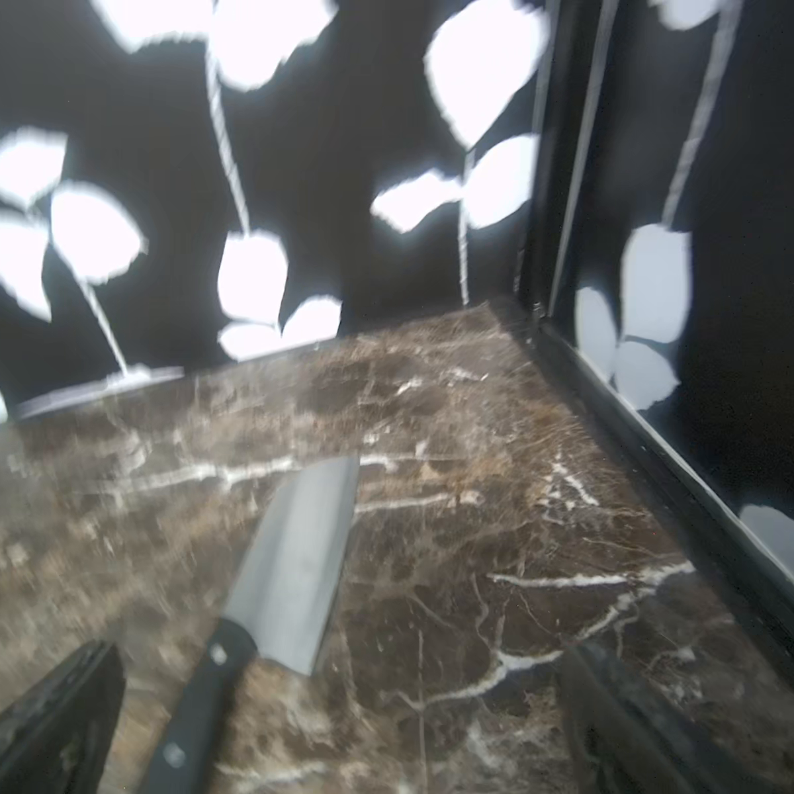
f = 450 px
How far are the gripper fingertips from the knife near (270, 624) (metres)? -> about 0.174 m
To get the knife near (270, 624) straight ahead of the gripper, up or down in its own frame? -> down
